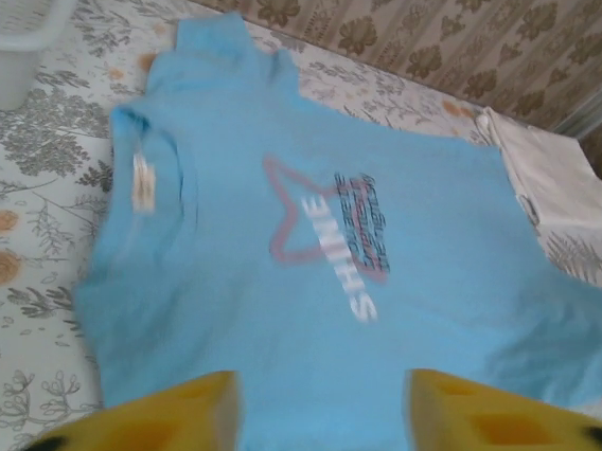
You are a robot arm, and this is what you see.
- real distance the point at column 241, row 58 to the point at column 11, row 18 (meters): 0.24
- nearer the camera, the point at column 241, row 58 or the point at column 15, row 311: point at column 15, row 311
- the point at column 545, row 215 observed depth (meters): 0.63
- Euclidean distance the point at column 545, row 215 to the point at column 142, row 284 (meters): 0.60
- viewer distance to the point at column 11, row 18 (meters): 0.43
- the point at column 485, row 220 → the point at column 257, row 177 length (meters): 0.35
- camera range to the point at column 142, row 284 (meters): 0.33
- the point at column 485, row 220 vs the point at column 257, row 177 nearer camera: point at column 257, row 177
